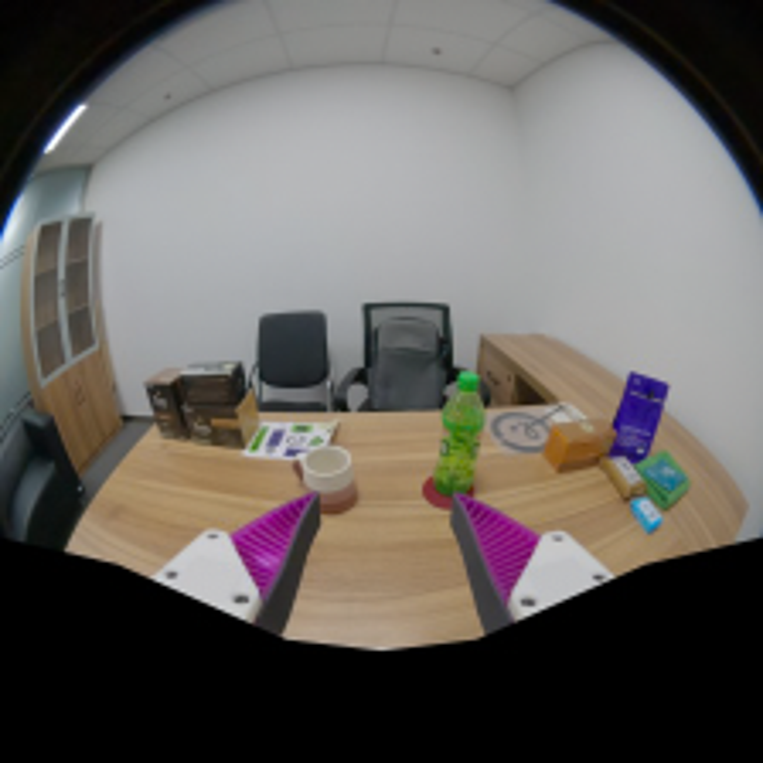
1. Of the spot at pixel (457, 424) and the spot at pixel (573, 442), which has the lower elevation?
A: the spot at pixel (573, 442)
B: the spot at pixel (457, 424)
A
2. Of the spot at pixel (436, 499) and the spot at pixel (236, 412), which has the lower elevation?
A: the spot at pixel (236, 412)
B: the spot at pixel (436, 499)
B
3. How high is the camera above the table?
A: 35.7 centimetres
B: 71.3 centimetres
A
